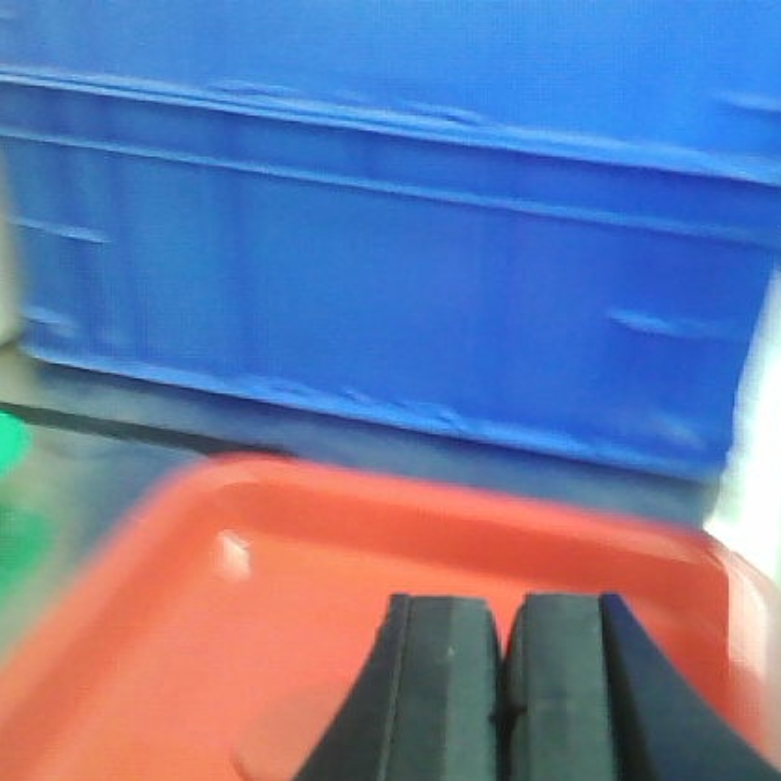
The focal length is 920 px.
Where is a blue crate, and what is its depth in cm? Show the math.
Pixel: (541, 297)
Opposite edges: (19, 235), (754, 320)
Size in pixels = sqrt((754 - 19)**2 + (320 - 235)**2) = 740 px
True size ~ 38.5 cm
Depth = focal length * true size / size in pixels = 920 * 38.5 / 740 = 47.9 cm
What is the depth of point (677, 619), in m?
0.382
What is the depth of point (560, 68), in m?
0.391
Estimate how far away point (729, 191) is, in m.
0.397
